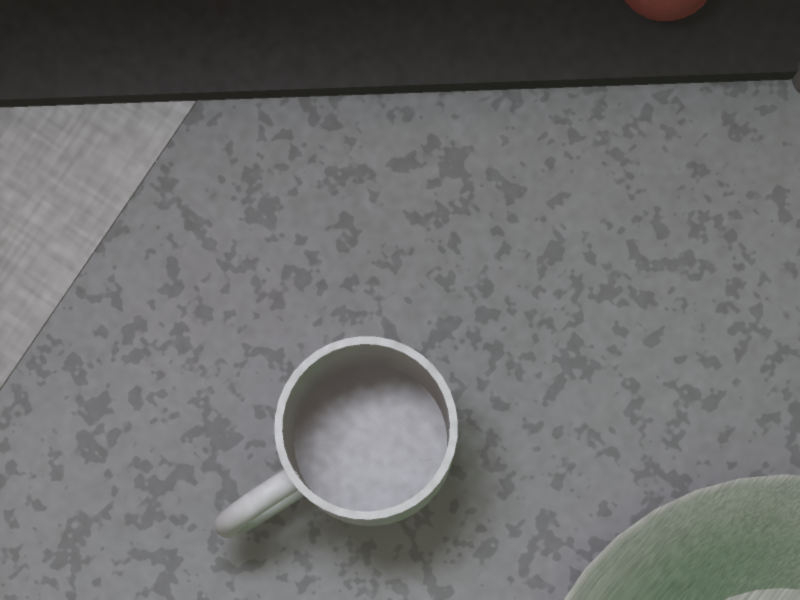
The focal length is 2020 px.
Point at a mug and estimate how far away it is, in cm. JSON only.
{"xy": [356, 437], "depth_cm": 85.0}
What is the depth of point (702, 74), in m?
0.858
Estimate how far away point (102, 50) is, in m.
0.862
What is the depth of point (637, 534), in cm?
82.6
